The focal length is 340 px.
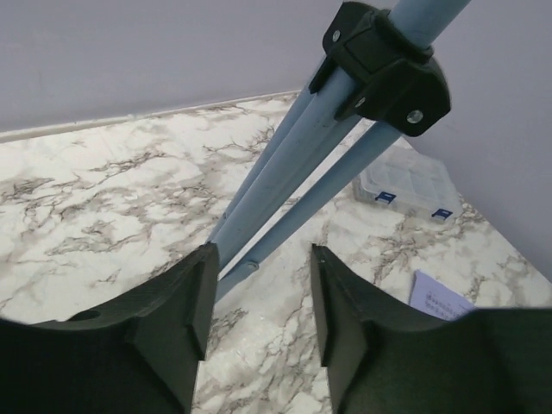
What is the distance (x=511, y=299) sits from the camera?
0.57m

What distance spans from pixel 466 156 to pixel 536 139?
0.409 feet

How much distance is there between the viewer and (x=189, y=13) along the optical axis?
449 mm

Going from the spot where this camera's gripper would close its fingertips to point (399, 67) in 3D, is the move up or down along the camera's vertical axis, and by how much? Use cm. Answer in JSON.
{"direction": "up", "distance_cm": 6.8}

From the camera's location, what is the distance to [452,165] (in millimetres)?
741

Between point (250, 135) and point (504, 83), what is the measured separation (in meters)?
0.49

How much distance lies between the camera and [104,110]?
19.02 inches

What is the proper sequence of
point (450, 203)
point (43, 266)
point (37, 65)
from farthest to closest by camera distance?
point (450, 203), point (37, 65), point (43, 266)

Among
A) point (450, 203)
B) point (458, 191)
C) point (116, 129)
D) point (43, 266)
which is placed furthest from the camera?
point (458, 191)

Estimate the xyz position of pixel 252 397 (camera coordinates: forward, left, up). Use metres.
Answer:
(0.339, 0.027, -0.188)

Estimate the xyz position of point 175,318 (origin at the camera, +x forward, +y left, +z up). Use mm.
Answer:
(88, 27, -28)

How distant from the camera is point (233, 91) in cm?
61.6

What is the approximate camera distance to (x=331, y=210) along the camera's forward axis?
0.54 meters

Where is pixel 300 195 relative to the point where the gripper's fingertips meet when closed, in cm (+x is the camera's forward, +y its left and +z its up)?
(38.4, -4.1, 4.4)

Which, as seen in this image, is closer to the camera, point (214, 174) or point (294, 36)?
point (214, 174)

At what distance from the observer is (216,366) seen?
0.34 m

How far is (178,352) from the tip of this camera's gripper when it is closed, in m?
0.06

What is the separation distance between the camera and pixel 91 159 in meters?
0.43

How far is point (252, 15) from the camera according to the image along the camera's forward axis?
0.51m

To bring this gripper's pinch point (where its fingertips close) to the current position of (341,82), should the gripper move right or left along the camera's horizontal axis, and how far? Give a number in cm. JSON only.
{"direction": "right", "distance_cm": 3.1}

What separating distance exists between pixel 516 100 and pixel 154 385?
0.76 meters

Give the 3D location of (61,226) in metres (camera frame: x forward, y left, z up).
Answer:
(0.370, 0.240, -0.017)

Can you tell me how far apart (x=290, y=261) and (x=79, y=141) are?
1.060 ft

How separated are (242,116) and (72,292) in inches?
15.41

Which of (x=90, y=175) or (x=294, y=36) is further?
(x=294, y=36)

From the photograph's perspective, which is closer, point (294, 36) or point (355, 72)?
point (355, 72)

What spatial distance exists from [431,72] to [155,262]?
34.7 centimetres
